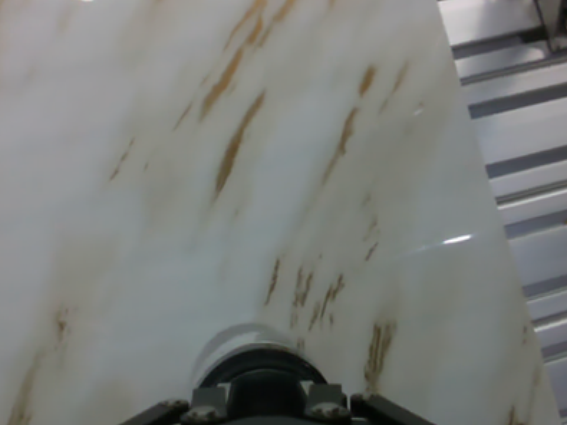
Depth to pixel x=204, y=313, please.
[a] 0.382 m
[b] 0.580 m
a

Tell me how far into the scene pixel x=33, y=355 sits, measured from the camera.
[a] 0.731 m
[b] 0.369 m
b

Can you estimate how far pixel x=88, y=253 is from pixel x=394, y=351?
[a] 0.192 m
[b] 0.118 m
a

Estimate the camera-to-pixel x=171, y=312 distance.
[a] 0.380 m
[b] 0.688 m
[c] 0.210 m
a

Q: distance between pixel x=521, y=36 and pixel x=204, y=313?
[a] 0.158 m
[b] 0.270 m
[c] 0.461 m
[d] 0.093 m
b

